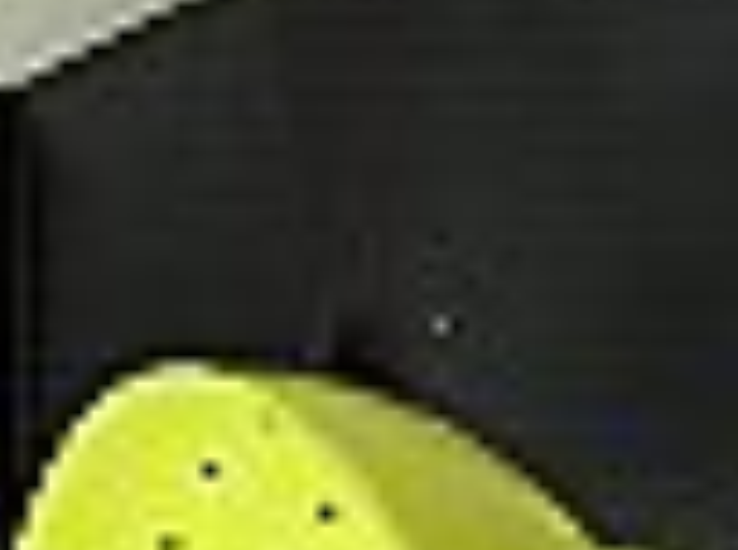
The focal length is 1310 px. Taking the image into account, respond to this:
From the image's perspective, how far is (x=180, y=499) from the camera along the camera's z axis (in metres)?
0.20

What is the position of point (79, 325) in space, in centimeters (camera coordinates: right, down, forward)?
(-13.9, 2.5, 64.4)

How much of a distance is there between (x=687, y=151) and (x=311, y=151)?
16.0cm

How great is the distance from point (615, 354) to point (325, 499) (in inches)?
11.60

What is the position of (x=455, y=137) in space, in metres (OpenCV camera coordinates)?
(0.035, -0.054, 0.513)

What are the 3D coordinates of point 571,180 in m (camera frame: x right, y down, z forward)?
(0.076, -0.035, 0.485)

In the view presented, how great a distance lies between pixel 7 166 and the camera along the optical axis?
684mm

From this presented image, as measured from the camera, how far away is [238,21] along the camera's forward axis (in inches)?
24.97

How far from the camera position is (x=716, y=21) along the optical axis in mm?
468

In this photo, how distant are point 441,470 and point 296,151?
1.280 ft

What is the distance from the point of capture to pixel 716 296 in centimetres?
44.6

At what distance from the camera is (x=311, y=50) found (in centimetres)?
55.8

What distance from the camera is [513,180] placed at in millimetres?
497

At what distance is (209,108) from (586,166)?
218 mm

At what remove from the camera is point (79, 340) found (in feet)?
2.10

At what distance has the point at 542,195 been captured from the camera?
1.604 ft

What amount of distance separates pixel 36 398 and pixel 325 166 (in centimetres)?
20.3

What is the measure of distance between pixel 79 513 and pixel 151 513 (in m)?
0.01
